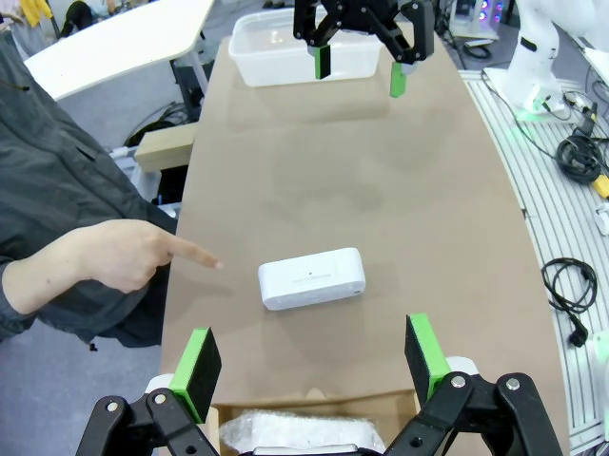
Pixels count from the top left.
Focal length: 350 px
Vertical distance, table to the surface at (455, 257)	0.000 meters.
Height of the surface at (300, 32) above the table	0.287 meters.
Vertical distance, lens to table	0.471 meters.
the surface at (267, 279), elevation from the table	0.069 meters.
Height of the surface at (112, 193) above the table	0.033 meters.
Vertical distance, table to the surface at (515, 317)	0.000 meters.
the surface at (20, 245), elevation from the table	0.163 meters.
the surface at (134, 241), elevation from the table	0.172 meters.
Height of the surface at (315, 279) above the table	0.070 meters.
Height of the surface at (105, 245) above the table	0.180 meters.
